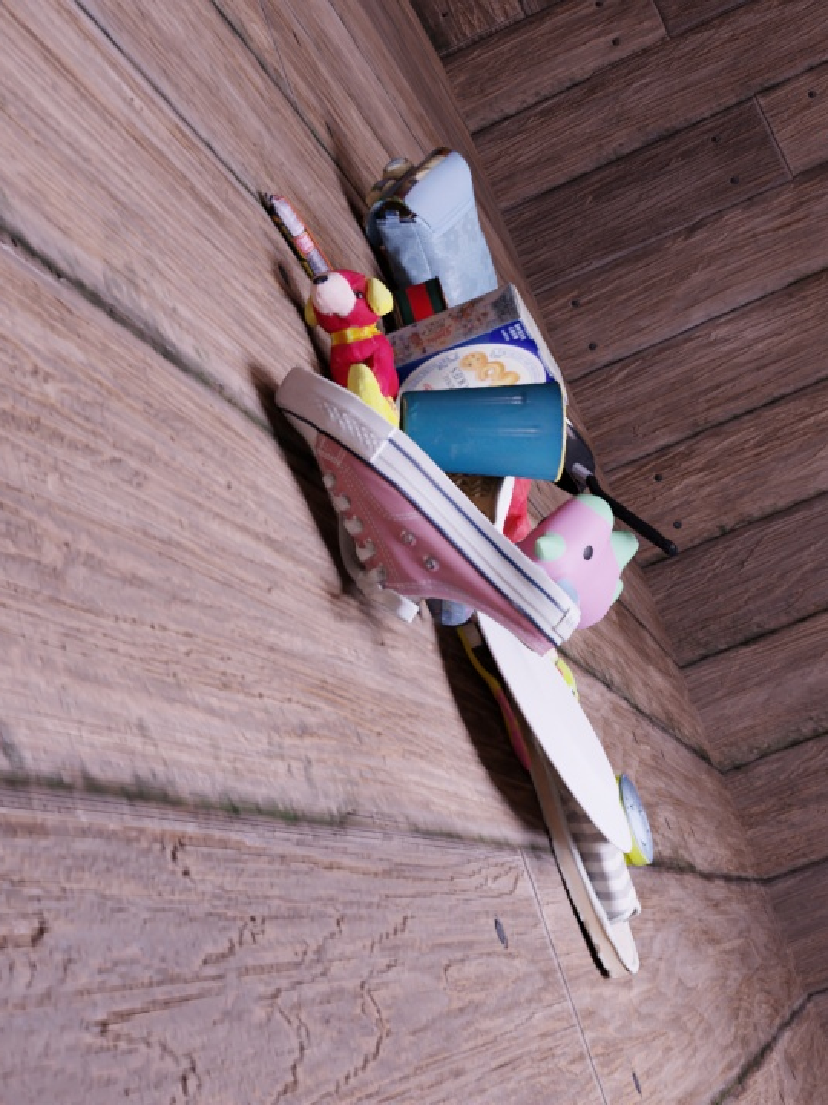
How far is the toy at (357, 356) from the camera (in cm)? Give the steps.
Opposite edges: (362, 274), (373, 410)
True size across the view: about 10.2 cm
Size in the image = sqrt((373 - 362)^2 + (410 - 274)^2) = 136 px
Focal length: about 1410 px
Distance = focal length * true size / size in the image = 1410 * 10.2 / 136 = 105.7 cm
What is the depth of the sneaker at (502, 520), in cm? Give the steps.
Opposite edges: (523, 482), (446, 627)
True size across the view: about 12.8 cm
Size in the image = sqrt((523 - 446)^2 + (627 - 482)^2) = 164 px
Distance = focal length * true size / size in the image = 1410 * 12.8 / 164 = 110.0 cm
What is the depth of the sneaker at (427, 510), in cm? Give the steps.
Opposite edges: (278, 388), (544, 654)
True size across the view: about 23.6 cm
Size in the image = sqrt((544 - 278)^2 + (654 - 388)^2) = 376 px
Distance = focal length * true size / size in the image = 1410 * 23.6 / 376 = 88.5 cm
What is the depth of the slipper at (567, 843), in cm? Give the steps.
Opposite edges: (506, 689), (606, 975)
True size across the view: about 25.3 cm
Size in the image = sqrt((606 - 506)^2 + (975 - 689)^2) = 303 px
Distance = focal length * true size / size in the image = 1410 * 25.3 / 303 = 117.7 cm
